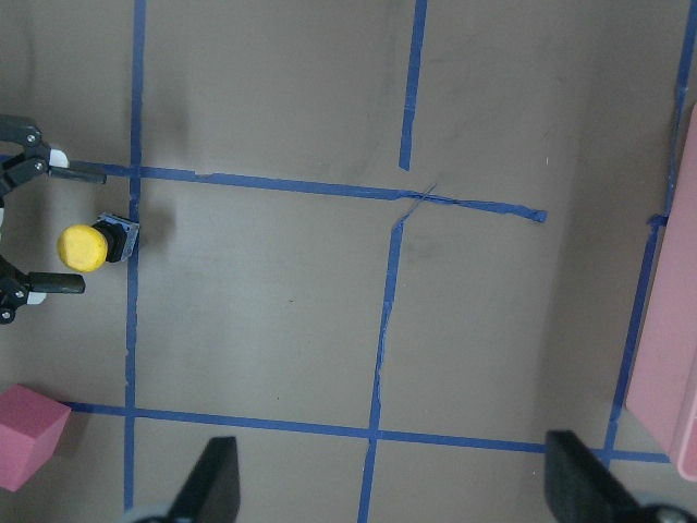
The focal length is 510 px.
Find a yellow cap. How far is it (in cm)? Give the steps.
Position in the image: (83, 247)
Edges: (58, 248), (107, 248)
Span in the image = 107 - 58 = 49 px
Real span ≈ 3.8 cm
Depth = focal length · real span / span in the image = 510 · 3.8 / 49 = 39.6 cm
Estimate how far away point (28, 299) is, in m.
0.38
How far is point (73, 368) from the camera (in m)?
0.49
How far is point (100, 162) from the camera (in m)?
0.46
